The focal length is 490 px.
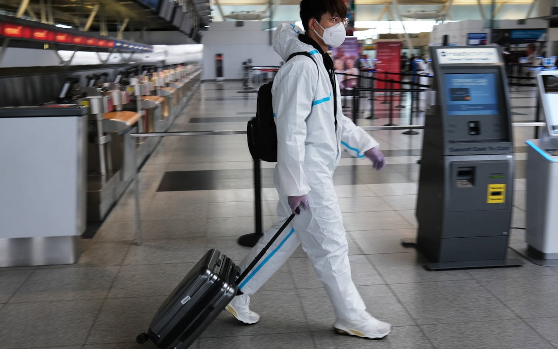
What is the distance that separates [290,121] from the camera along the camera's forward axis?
2.03 meters

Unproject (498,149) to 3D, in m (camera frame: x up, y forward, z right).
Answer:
(0.15, 3.03, 1.34)

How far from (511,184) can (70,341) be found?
2.62 m

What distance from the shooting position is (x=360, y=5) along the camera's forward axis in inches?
1364

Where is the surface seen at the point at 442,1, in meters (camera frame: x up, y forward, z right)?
(12.17, 34.78, 11.50)

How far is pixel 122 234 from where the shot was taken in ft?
12.7

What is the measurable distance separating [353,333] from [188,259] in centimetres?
143

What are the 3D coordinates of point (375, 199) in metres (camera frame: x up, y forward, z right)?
(-0.24, 4.75, 0.93)

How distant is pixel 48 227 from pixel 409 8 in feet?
117

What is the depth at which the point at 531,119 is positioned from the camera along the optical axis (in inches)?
385

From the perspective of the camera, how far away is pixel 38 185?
10.4 feet

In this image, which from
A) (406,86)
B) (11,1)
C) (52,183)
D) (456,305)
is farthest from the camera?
(406,86)

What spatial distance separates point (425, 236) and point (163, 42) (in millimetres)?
23857

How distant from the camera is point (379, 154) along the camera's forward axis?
8.23ft

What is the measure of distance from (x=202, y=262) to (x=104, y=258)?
4.88 ft

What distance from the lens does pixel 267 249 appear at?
2.35m

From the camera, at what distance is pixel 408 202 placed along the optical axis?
4625 millimetres

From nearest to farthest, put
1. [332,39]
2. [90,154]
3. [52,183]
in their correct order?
[332,39] < [52,183] < [90,154]

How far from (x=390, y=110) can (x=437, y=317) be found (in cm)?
732

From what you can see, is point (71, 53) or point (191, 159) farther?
point (71, 53)

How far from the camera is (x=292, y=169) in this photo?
80.0 inches

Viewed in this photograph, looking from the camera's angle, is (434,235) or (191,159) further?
(191,159)

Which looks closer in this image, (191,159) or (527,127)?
(191,159)
